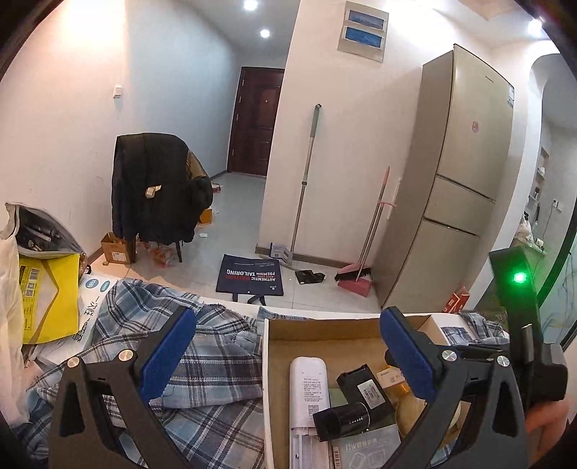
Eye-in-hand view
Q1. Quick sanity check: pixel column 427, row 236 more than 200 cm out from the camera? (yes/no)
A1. No

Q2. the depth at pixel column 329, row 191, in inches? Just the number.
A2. 58.9

